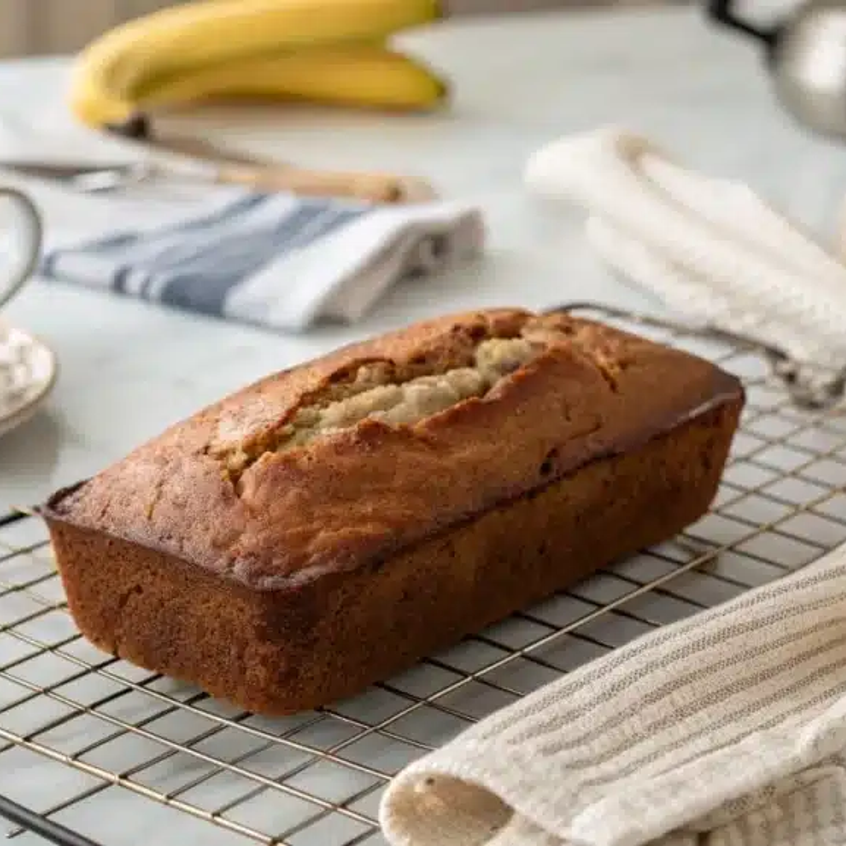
[request] The striped linen towel at column 206, row 227 is how far from the camera in mm?
[reply] about 1124 mm
[request] Could you check if the banana bread loaf at column 392, row 502 is closer to the camera than 400 mm?
[reply] nope
[request] How far away from the viewer does the surface at column 134, row 145 sit in mm?
[reply] about 1239 mm
[request] What is the depth value of the surface at column 358, row 692 in mm?
[reply] about 768 mm
[request] distance camera the surface at column 318, row 145
I need it in mm.
[reply] about 1278 mm
